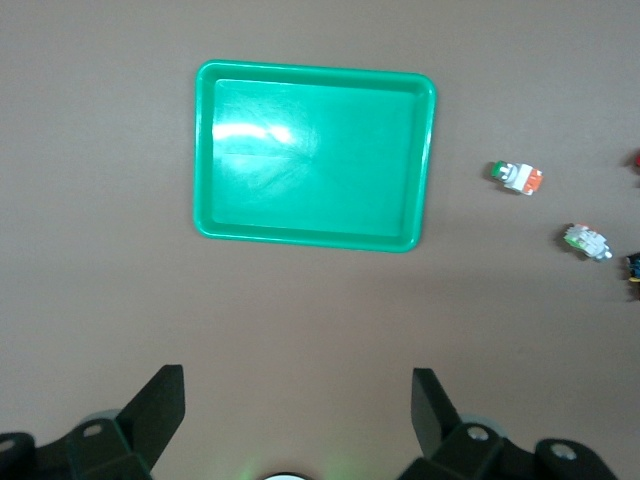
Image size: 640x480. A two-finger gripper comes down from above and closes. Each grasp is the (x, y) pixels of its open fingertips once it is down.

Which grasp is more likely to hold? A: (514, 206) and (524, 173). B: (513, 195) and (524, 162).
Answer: B

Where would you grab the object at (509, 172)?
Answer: [[504, 194], [520, 157]]

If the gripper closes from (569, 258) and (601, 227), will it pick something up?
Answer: Yes

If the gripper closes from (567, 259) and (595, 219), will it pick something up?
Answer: Yes

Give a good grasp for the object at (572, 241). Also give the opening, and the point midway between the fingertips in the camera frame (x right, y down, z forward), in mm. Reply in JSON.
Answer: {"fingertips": [[573, 255], [595, 227]], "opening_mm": 52, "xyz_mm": [399, -4, 588]}

